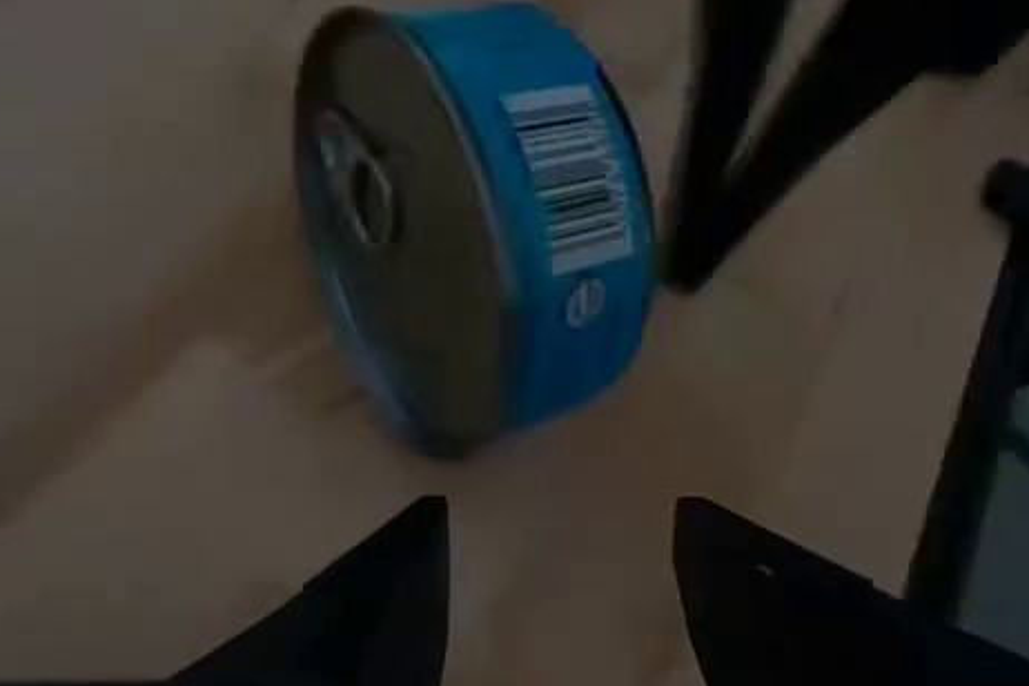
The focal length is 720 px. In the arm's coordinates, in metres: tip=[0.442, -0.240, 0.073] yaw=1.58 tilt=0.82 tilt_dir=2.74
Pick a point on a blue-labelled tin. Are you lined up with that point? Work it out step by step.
Blue-labelled tin: at (477, 203)
Where the gripper would land, going straight down: (439, 582)
Gap right in the image ≈ -0.020 m, after correcting for the viewing angle (in raw pixels, the point is right of the landing spot)
Gap up in the image ≈ 0.045 m
Image right, in the arm's axes = (cos(yaw), sin(yaw)) = (cos(1.58), sin(1.58)) = (-0.009, 1.000)
Image up, in the arm's axes = (-sin(yaw), cos(yaw)) = (-1.000, -0.009)
Move = gap right × image right + gap up × image up = -0.020 × (-0.009, 1.000) + 0.045 × (-1.000, -0.009) = (-0.045, -0.020) m
New position = tip + move = (0.442, -0.240) + (-0.045, -0.020) = (0.397, -0.260) m
Distance to move = √((-0.045)² + (-0.020)²) = 0.049 m
Lined up (within 0.02 m)? 0.049 ≥ 0.02, so no
